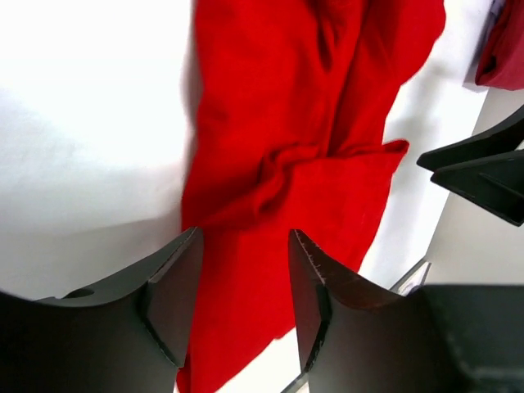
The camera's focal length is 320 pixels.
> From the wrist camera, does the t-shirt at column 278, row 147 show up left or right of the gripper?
right
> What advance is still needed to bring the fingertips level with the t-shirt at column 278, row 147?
roughly 65 mm
